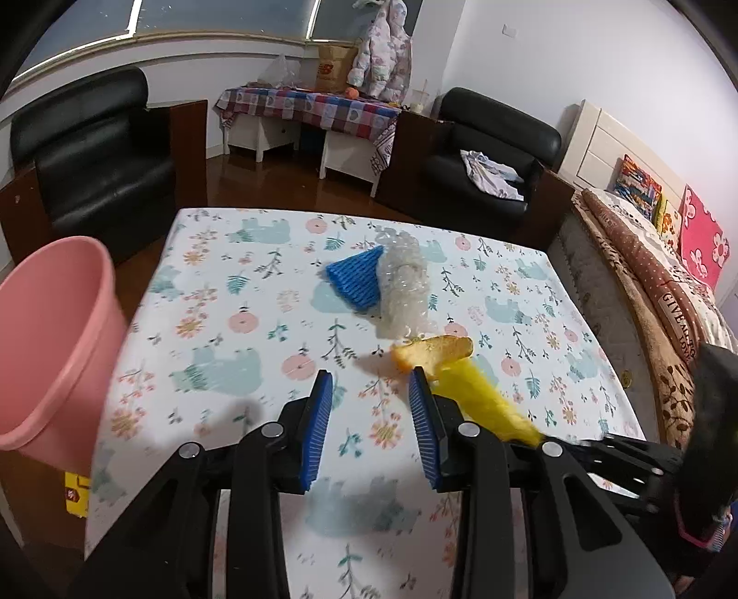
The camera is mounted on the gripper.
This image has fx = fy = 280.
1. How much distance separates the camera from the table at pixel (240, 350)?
about 0.186 meters
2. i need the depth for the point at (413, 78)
about 1.422 meters
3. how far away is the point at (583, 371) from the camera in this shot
about 0.245 meters
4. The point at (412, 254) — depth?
about 0.233 meters
